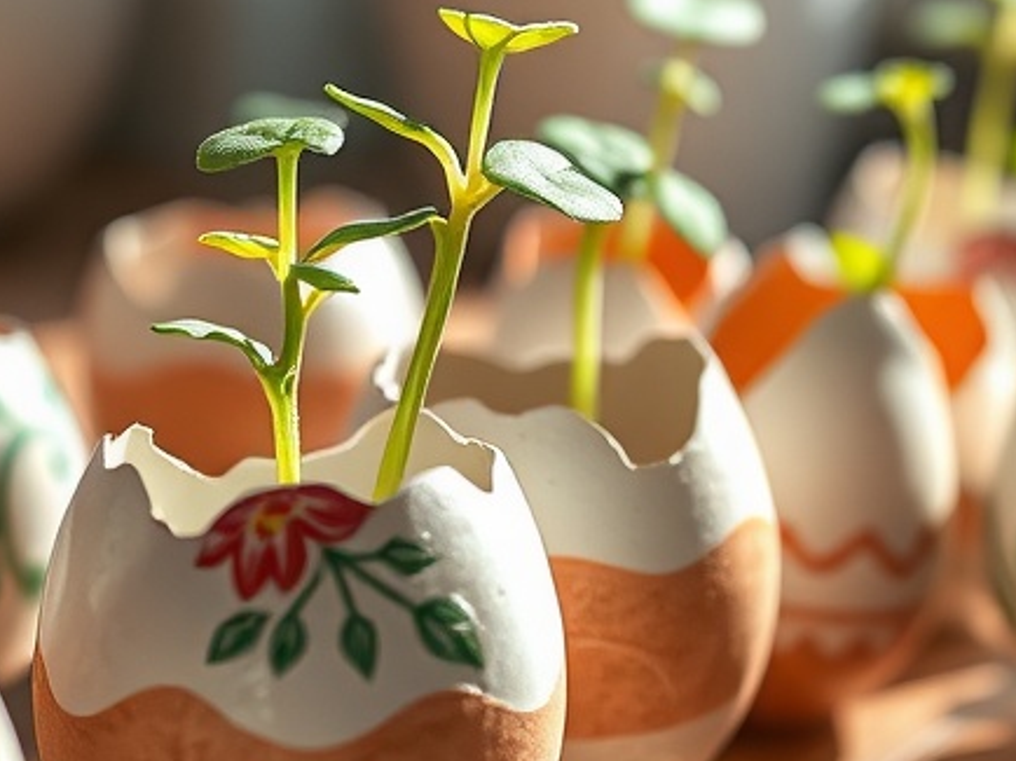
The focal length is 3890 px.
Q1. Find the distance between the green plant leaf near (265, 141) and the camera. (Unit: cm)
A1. 32.6 cm.

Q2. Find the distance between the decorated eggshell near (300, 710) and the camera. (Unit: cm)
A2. 31.7 cm.

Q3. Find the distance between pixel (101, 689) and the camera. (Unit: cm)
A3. 32.4 cm.

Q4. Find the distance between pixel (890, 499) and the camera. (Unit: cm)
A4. 40.0 cm.

